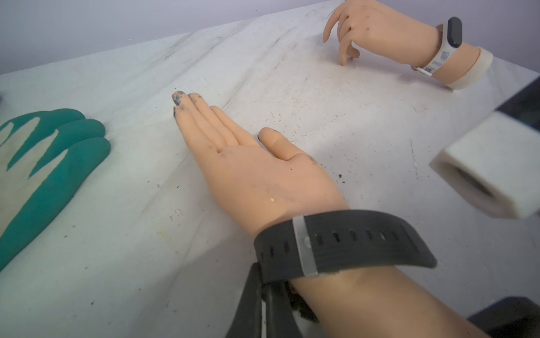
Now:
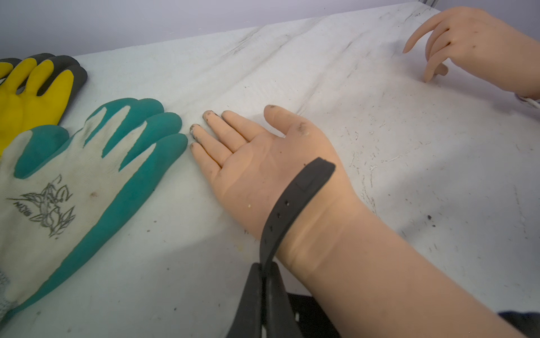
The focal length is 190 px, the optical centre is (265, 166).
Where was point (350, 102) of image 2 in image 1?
[275, 89]
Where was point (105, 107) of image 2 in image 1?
[11, 122]
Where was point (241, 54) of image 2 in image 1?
[172, 58]
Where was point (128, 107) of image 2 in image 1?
[38, 119]
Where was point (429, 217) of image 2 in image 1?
[339, 176]
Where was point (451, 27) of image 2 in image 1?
[349, 14]
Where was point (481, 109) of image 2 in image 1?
[387, 82]
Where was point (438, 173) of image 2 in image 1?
[350, 139]
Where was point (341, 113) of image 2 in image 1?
[266, 100]
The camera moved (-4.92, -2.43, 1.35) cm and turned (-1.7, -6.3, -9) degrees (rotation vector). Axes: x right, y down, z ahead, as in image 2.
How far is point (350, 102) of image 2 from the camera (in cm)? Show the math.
Match in image 1: (275, 89)
Lens distortion: small, but non-square pixels can throw off triangulation
Estimated depth ~ 23.9 cm
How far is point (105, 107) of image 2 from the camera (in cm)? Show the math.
Match in image 1: (11, 122)
Lens distortion: small
Corrected for the turn = (11, 122) rotated by (1.7, 6.3, 9) degrees = (69, 88)
Parallax in x = 69 - 105 = -36 px
Pixels from centre = 69 - 265 = -196 px
Depth = (focal length * move right - pixels from centre * move ahead) / parallax = (190 * (-4.92) - (-196) * 1.35) / (-36) = (-934.8 - (-264.6)) / (-36) = -670.2 / (-36) = 18.6 cm
